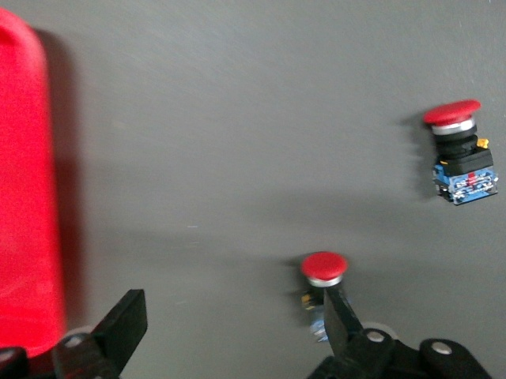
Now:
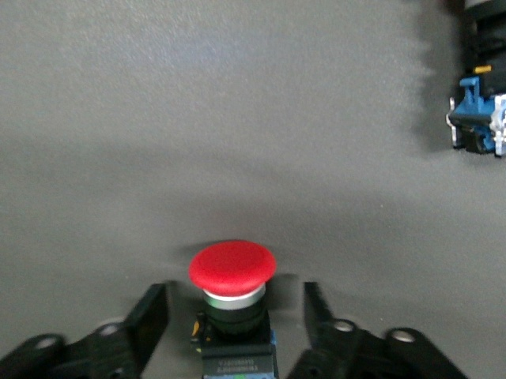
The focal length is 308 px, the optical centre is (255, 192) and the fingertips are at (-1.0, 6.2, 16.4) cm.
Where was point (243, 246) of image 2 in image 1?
[328, 255]
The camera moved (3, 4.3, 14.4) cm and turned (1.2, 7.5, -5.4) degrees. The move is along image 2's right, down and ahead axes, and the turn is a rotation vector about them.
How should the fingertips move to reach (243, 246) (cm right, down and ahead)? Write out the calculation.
In image 1: (328, 255)
Lens distortion: small
Corrected for the turn = (328, 255) rotated by (-1.2, -7.5, 5.4) degrees = (280, 265)
Disparity in x = 280 - 243 = 37 px
Pixels from centre = 280 - 255 = 25 px
Depth = (focal length × move right - pixels from centre × move ahead) / disparity = (308 × 3 - 25 × 14.4) / 37 = (924 - 360) / 37 = 564 / 37 = 15.2 cm
Right of the camera = (x - centre x) × depth / focal length = (243 - 255) × 15.2 / 308 = -0.6 cm
Down from the camera = (y - centre y) × depth / focal length = (246 - 192) × 15.2 / 308 = 2.7 cm
Offset = (right, down, depth) - fingertips = (-0.6, 2.7, 15.2) - (-1.0, 6.2, 16.4) = (0.4, -3.5, -1.2) cm
Between the fingers? no
